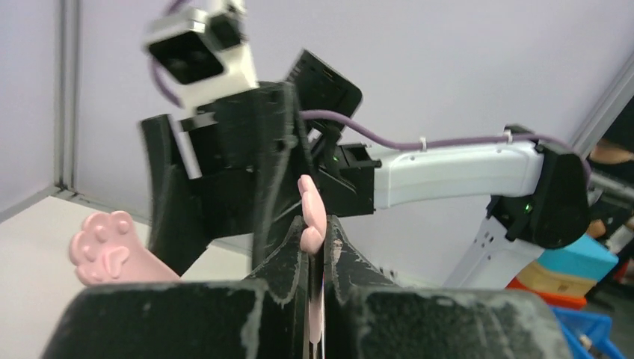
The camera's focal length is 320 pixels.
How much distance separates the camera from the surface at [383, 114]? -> Approximately 658 millimeters.
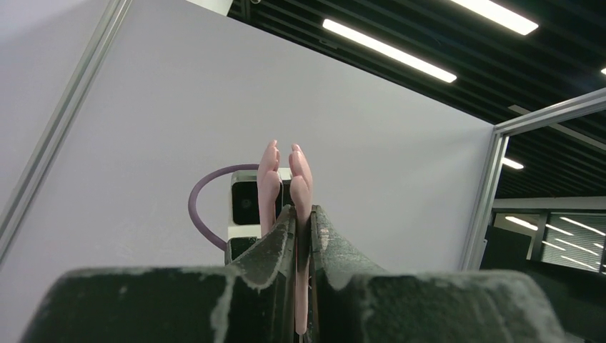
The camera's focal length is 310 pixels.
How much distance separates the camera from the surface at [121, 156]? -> Approximately 692 millimeters.
